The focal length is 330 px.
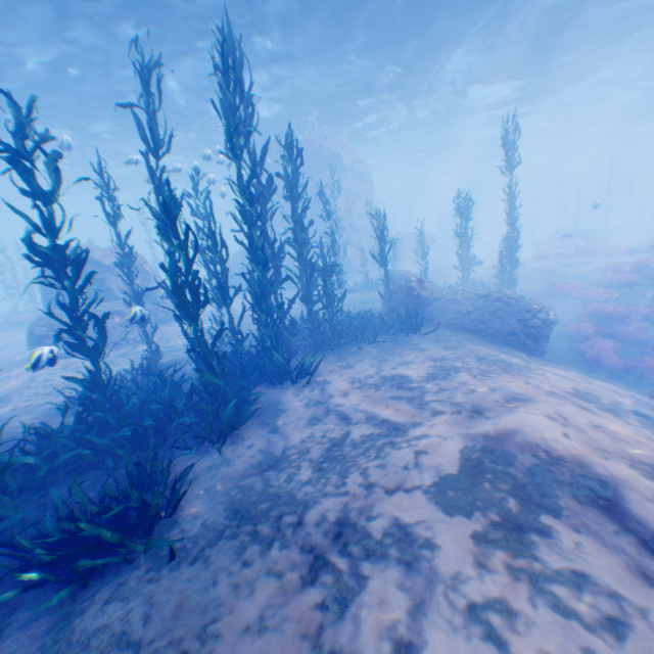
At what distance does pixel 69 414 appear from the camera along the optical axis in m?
7.59

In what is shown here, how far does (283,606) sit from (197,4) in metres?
18.3

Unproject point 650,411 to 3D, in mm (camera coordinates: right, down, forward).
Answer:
(6974, 1818, 7051)

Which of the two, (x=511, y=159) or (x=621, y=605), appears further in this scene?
(x=511, y=159)

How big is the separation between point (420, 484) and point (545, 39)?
2582cm

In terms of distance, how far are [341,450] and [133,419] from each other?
4588 mm

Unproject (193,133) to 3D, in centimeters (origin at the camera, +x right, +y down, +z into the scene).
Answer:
(-1046, -1519, 2566)

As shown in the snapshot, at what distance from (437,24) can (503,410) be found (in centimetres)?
1954

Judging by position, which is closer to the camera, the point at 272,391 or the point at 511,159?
the point at 272,391

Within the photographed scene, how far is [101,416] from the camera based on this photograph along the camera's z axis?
628 centimetres

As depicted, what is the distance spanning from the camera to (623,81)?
26.3m

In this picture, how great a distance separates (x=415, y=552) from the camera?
2.70 meters

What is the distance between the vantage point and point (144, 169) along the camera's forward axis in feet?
111

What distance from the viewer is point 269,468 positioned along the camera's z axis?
509 cm

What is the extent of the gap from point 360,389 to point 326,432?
1921mm

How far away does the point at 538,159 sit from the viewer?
60125 mm

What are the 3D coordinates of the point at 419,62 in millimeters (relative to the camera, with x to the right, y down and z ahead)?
(5426, -15500, 19188)

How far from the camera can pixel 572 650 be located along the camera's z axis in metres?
1.90

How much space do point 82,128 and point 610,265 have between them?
34264mm

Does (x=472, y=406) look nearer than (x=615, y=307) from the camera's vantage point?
Yes

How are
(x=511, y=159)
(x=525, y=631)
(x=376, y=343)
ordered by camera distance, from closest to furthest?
1. (x=525, y=631)
2. (x=376, y=343)
3. (x=511, y=159)

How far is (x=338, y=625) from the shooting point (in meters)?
2.30

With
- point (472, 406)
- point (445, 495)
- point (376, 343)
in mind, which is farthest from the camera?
point (376, 343)
